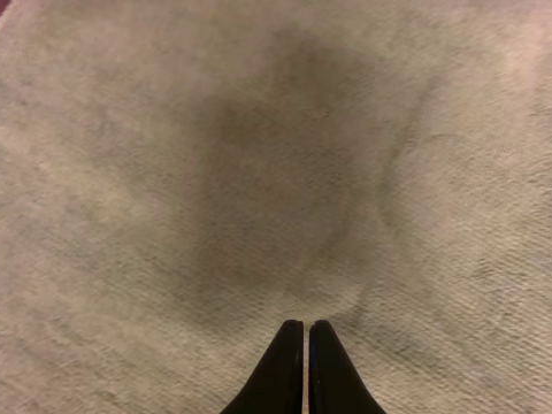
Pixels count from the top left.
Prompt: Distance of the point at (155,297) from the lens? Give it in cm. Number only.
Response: 14.4

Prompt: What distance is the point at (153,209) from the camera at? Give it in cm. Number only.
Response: 14.6

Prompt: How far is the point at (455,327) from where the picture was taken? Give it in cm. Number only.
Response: 13.4

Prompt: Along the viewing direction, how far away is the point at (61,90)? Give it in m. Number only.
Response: 0.153

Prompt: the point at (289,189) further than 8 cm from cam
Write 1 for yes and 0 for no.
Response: 1

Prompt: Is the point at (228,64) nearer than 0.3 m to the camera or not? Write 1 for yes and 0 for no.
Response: 1

